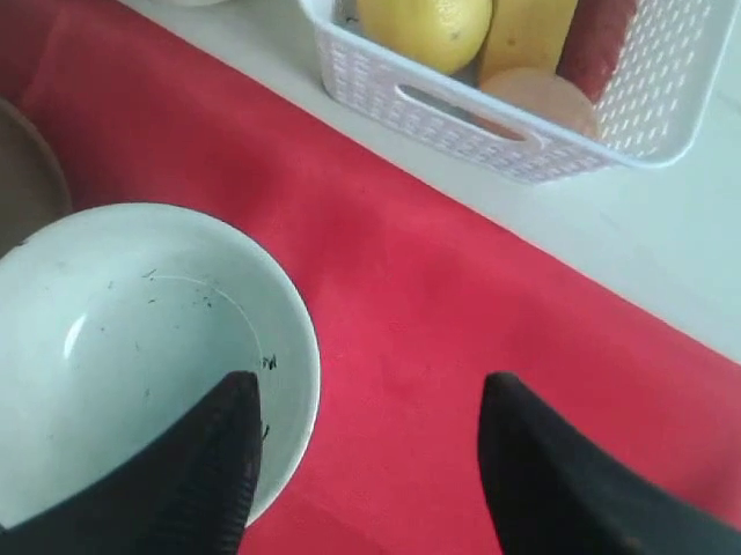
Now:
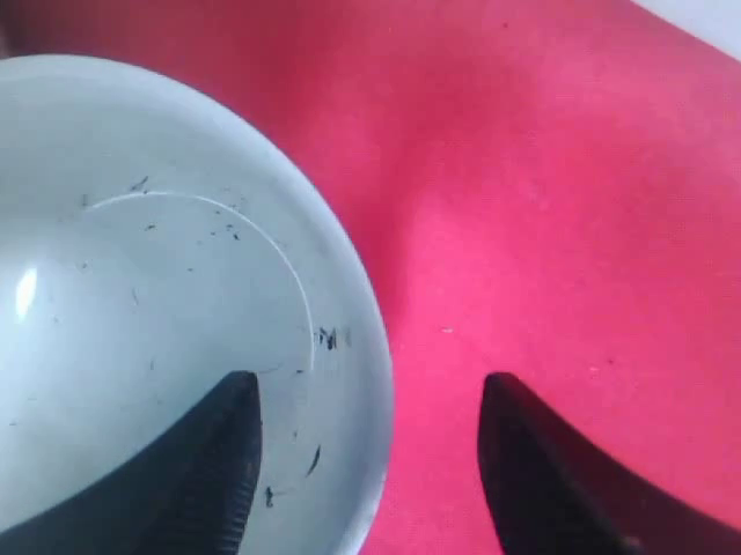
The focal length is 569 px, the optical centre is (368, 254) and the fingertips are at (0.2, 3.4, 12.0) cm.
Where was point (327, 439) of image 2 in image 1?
[271, 423]
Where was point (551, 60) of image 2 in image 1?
[388, 207]
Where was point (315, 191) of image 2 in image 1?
[279, 267]
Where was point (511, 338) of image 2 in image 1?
[374, 359]
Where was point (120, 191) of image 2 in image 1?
[135, 278]
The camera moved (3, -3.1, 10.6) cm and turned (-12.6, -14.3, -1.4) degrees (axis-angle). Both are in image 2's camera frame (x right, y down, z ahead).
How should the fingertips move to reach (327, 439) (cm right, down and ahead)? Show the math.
Same point in image 1: (271, 423)
Lens distortion: small
Without the rotation = (271, 423) rotated by (12.6, 14.3, 1.4) degrees = (413, 291)
Disparity in y = 291 - 439 = -148 px
Pixels from centre = 291 - 254 = 37 px
Depth = (focal length × move down - pixels from centre × move ahead) / disparity = (569 × (-3.1) - 37 × 10.6) / (-148) = (-1763.9 - 392.2) / (-148) = -2156.1 / (-148) = 14.6 cm
Right of the camera = (x - centre x) × depth / focal length = (327 - 368) × 14.6 / 569 = -1.1 cm
Down from the camera = (y - centre y) × depth / focal length = (439 - 254) × 14.6 / 569 = 4.7 cm
From the fingertips = (right, down, depth) - fingertips = (-1.1, 4.7, 14.6) - (0.2, 3.4, 12.0) = (-1.3, 1.3, 2.6) cm
Would closing now pinch that exact spot? no
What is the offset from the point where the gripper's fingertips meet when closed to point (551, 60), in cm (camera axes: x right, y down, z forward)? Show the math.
Same point in image 1: (388, 207)
Lens distortion: small, but there's too little parallax to triangulate reliably
Depth ≈ 13.6 cm
Right of the camera = (x - centre x) × depth / focal length = (551 - 368) × 13.6 / 569 = 4.4 cm
Down from the camera = (y - centre y) × depth / focal length = (60 - 254) × 13.6 / 569 = -4.6 cm
From the fingertips = (right, down, depth) - fingertips = (4.4, -4.6, 13.6) - (0.2, 3.4, 12.0) = (4.2, -8.0, 1.6) cm
Would closing now pinch that exact spot? no
